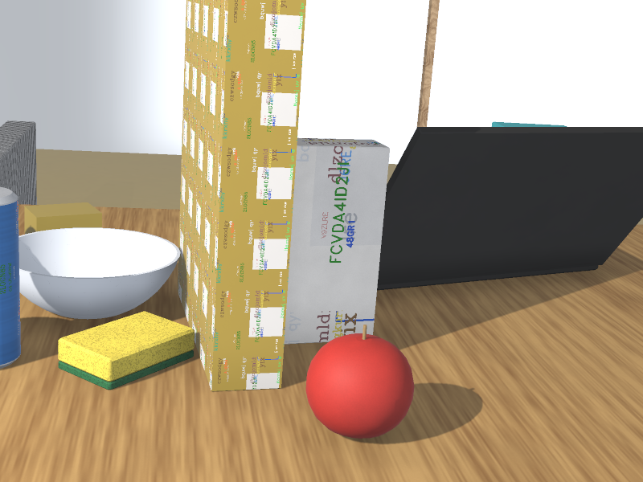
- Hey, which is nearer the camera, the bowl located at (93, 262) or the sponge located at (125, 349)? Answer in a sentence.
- Of the sponge located at (125, 349) and the bowl located at (93, 262), the one nearer the lens is the sponge.
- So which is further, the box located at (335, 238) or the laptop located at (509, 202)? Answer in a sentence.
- Out of the box located at (335, 238) and the laptop located at (509, 202), the one further from the camera is the laptop.
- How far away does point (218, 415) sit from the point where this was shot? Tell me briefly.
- Point (218, 415) is at a depth of 649 mm.
